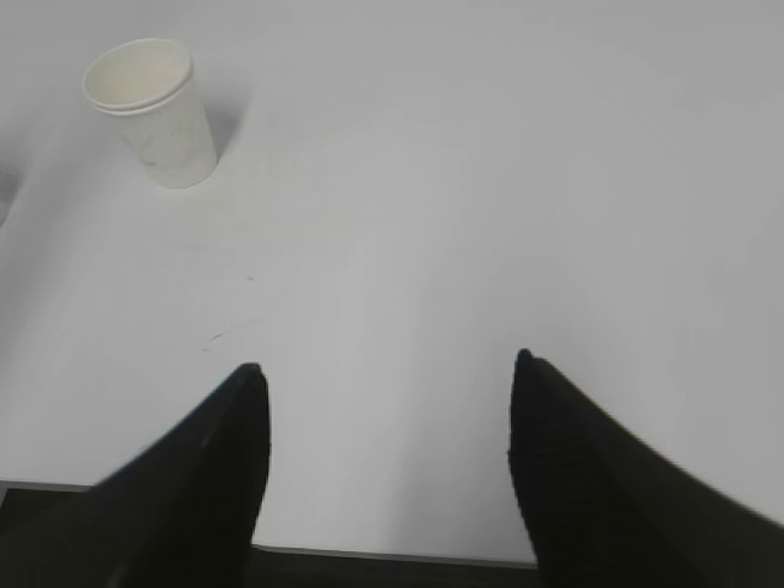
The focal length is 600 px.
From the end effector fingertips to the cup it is 13.5 inches.
